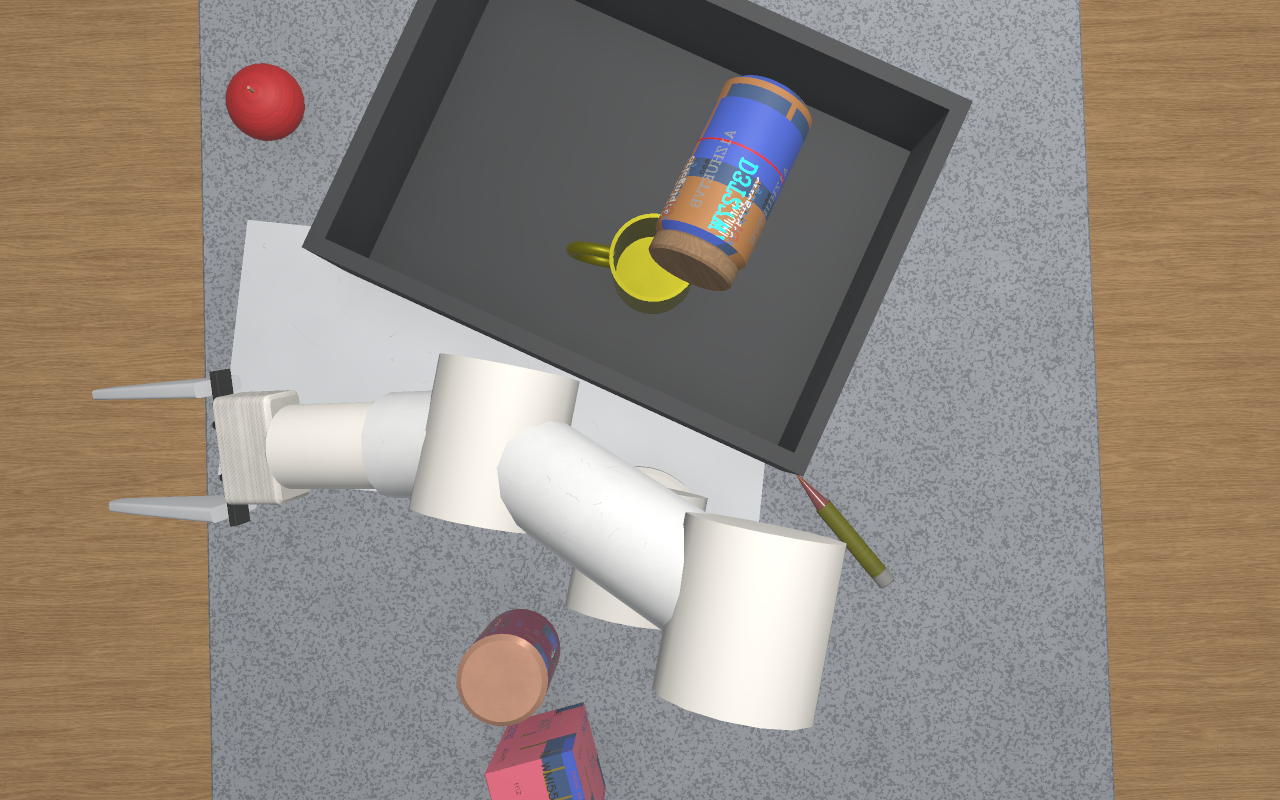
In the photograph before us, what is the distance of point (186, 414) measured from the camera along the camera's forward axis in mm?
1805

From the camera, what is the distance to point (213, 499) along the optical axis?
0.72 m

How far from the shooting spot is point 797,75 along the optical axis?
859mm

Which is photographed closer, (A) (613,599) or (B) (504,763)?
(A) (613,599)

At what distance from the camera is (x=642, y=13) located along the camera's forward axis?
87.7 centimetres

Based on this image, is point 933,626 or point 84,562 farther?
point 84,562

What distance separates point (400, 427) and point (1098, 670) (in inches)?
24.42

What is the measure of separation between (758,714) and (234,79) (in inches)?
25.95

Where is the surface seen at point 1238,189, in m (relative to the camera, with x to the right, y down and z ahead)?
(0.993, -0.349, 1.809)

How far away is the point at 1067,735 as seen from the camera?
2.946ft

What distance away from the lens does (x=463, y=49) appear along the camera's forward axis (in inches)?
35.77

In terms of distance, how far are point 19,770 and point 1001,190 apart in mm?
1766

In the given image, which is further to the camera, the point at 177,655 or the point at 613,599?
the point at 177,655

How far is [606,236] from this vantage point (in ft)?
2.98

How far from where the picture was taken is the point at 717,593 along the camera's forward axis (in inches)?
20.35

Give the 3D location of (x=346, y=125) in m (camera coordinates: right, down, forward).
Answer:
(-0.247, -0.231, 0.918)

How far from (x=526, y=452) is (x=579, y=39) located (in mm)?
465
